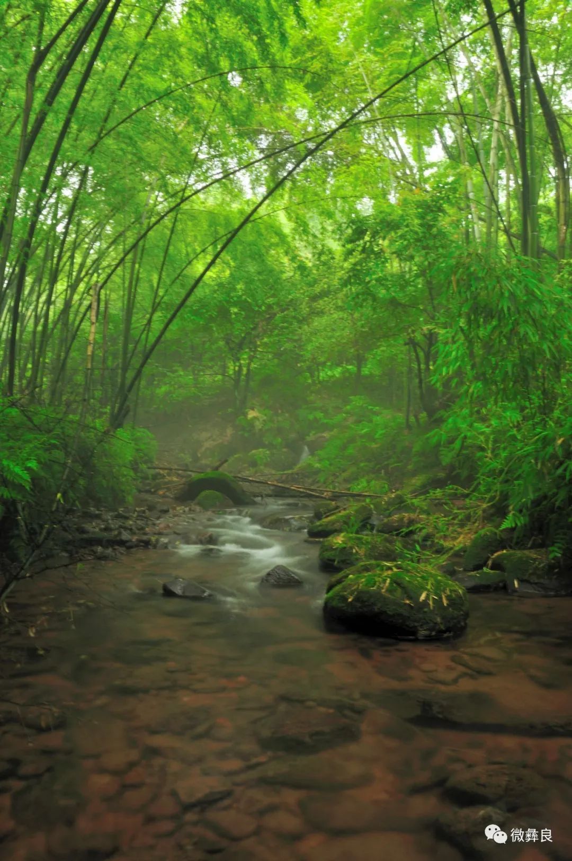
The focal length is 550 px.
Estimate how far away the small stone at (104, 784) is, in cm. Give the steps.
Endpoints: (86, 785), (121, 785)
Physical span ≈ 13.5 cm
Span in pixels = 121 - 86 = 35 px
Distance = focal length × physical span / span in pixels = 550 × 13.5 / 35 = 212.1 cm
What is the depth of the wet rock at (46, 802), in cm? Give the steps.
Endpoints: (12, 798), (82, 798)
Physical span ≈ 25.3 cm
Span in pixels = 82 - 12 = 70 px
Distance = focal length × physical span / span in pixels = 550 × 25.3 / 70 = 198.8 cm
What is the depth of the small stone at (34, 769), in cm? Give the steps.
Endpoints: (16, 775), (50, 764)
Physical span ≈ 14.0 cm
Span in pixels = √((50 - 16)² + (775 - 764)²) = 36 px
Distance = focal length × physical span / span in pixels = 550 × 14.0 / 36 = 213.9 cm
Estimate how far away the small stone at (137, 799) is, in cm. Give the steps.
Endpoints: (122, 803), (156, 794)
Physical span ≈ 13.0 cm
Span in pixels = √((156 - 122)² + (803 - 794)²) = 35 px
Distance = focal length × physical span / span in pixels = 550 × 13.0 / 35 = 204.3 cm
